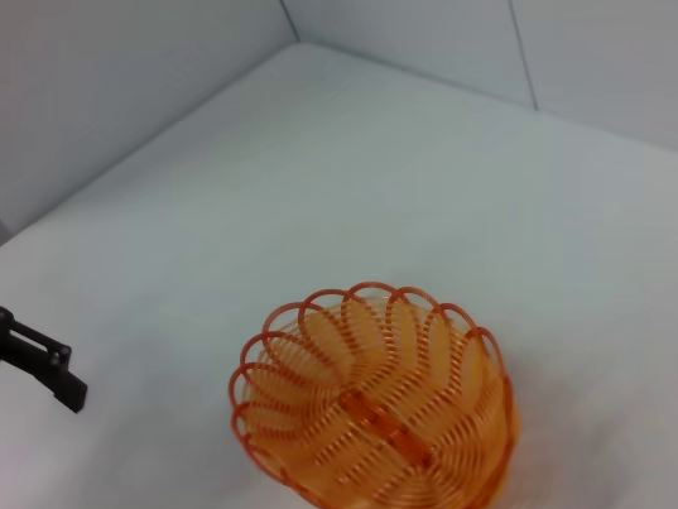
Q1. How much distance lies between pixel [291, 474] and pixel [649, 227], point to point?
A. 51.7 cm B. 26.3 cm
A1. B

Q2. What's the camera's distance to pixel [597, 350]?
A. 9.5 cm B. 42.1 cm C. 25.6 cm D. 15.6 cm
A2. B

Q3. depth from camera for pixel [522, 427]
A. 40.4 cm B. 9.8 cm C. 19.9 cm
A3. A

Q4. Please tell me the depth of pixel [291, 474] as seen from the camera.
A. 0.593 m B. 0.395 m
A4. B

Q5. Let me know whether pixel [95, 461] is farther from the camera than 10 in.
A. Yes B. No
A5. A

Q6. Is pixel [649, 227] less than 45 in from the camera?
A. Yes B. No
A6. A

